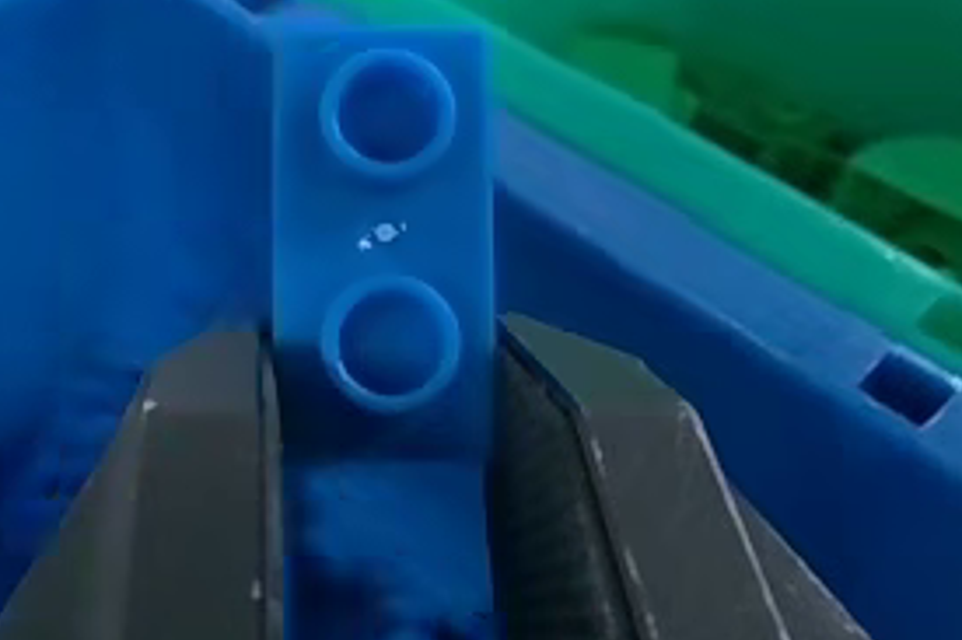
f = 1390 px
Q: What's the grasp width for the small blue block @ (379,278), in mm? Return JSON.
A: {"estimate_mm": 14}
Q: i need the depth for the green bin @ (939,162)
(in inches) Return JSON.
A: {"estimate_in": 8.6}
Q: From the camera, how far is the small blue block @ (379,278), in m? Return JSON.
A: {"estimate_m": 0.090}
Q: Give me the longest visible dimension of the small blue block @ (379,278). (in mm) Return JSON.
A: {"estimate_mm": 28}
